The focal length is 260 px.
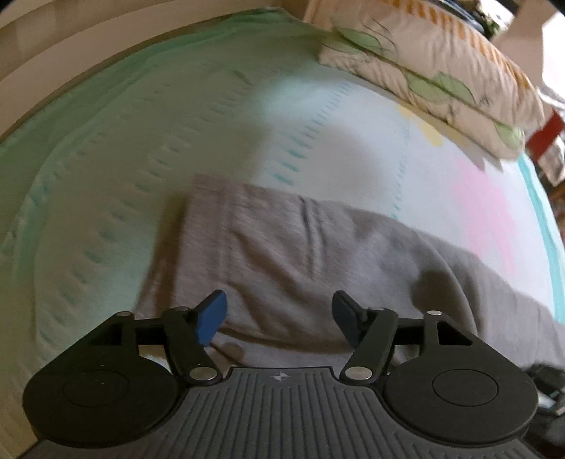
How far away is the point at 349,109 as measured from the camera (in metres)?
0.457

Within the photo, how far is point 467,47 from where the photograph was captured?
0.396 meters

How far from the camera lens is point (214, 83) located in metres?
0.405

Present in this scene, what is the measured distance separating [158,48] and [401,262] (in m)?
0.589

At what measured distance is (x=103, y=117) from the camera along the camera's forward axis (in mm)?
304

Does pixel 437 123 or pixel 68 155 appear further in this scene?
pixel 437 123

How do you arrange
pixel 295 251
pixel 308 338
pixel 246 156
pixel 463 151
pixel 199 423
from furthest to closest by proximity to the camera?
1. pixel 463 151
2. pixel 246 156
3. pixel 295 251
4. pixel 308 338
5. pixel 199 423

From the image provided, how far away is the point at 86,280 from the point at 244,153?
0.239 metres

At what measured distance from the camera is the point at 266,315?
0.688 ft

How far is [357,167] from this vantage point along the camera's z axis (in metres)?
0.368

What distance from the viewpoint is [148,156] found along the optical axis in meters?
0.292

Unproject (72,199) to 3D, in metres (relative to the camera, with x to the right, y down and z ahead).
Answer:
(-0.241, -0.044, 0.237)

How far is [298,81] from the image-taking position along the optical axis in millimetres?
478

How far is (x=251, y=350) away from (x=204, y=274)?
0.072 meters

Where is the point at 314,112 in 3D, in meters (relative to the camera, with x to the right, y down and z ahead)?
(0.059, -0.214, 0.421)

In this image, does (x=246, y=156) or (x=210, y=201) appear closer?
(x=210, y=201)

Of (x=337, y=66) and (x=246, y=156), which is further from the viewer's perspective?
(x=337, y=66)

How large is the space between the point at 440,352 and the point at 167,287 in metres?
0.214

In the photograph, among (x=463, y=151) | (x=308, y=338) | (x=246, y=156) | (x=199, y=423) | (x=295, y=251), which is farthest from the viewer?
(x=463, y=151)

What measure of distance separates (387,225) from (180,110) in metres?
0.326

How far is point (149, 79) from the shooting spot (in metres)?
0.373

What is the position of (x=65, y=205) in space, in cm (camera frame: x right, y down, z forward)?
(-24.6, -3.6, 23.1)

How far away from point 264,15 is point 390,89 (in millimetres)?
530
